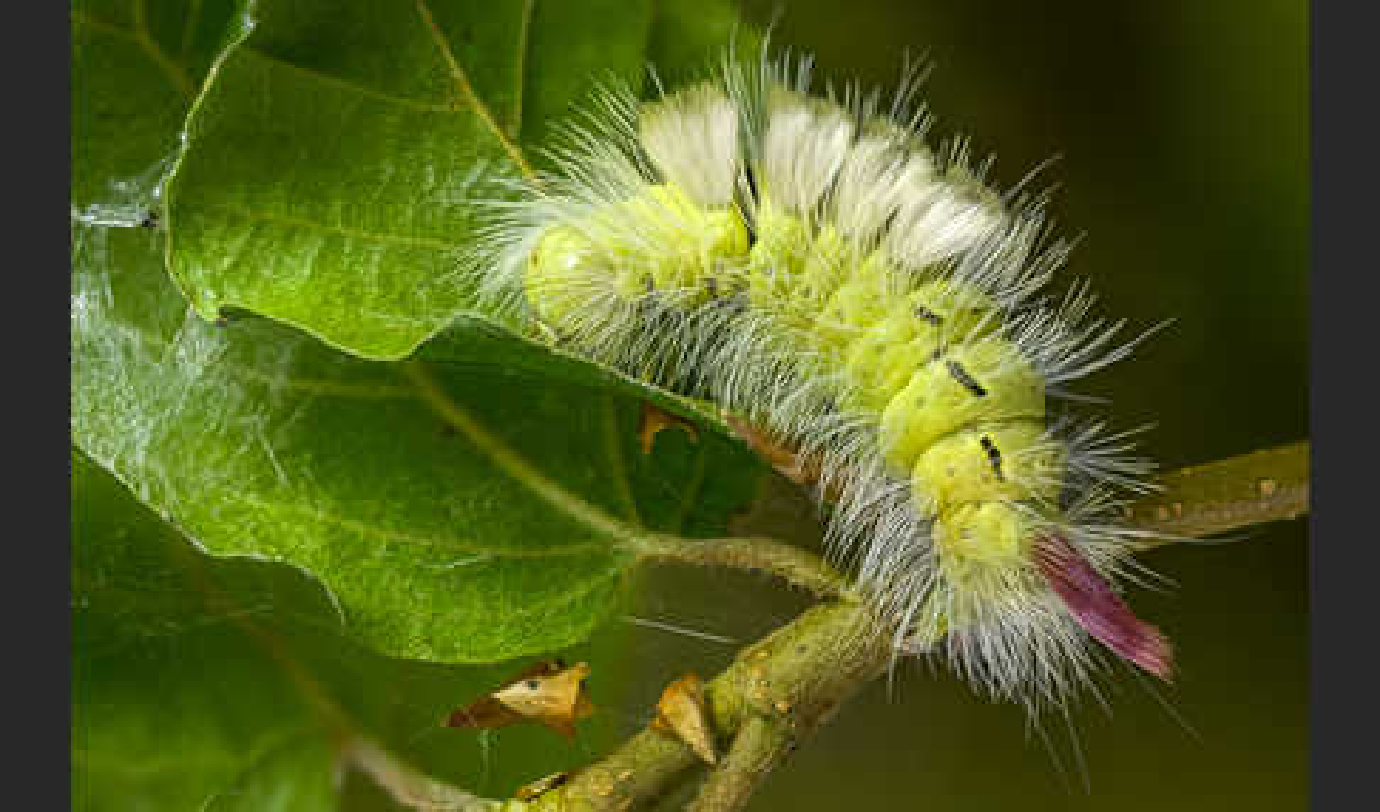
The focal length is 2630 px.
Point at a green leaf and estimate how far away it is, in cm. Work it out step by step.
Position in the image: (384, 464)
Edges: (72, 367), (719, 526)
Size in pixels = √((719 - 72)² + (526 - 367)²) = 666 px
True size ≈ 3.0 cm
Depth = focal length · true size / size in pixels = 2630 · 3.0 / 666 = 11.8 cm
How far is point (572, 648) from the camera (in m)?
0.119
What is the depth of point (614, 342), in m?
0.120
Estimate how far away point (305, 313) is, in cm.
11.7
